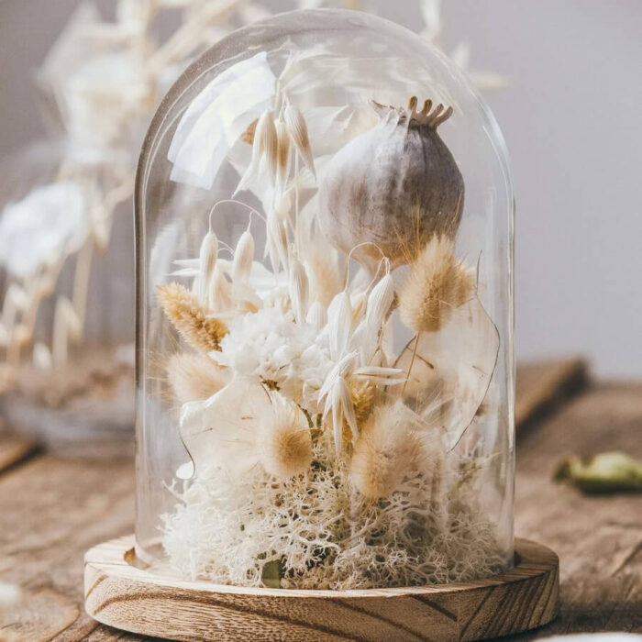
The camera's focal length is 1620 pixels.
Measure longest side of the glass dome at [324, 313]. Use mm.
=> 170 mm.
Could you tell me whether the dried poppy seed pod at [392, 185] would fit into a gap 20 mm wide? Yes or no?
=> No.
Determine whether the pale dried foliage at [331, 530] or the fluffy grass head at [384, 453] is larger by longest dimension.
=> The pale dried foliage.
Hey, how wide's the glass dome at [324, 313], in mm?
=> 109 mm.
